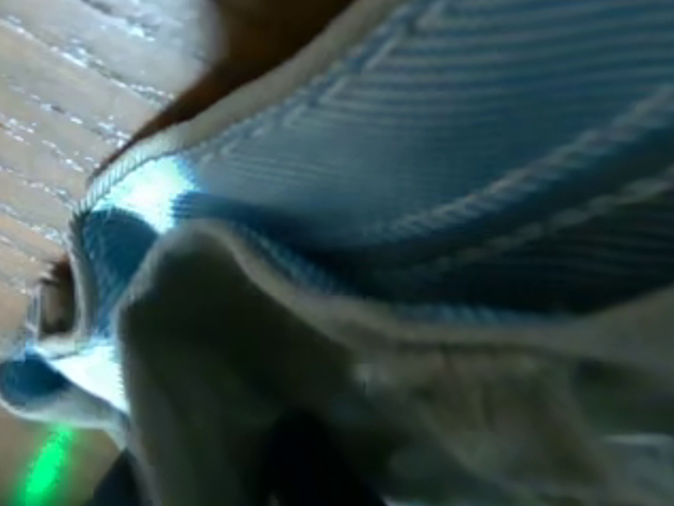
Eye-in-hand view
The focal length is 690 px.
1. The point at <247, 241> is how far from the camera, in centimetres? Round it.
Estimated at 6 centimetres.
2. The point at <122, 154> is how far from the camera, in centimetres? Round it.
Estimated at 6 centimetres.
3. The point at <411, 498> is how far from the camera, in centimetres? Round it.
Estimated at 9 centimetres.
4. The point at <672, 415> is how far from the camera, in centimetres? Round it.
Estimated at 7 centimetres.
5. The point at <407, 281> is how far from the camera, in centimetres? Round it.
Estimated at 6 centimetres.
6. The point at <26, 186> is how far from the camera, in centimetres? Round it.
Estimated at 7 centimetres.
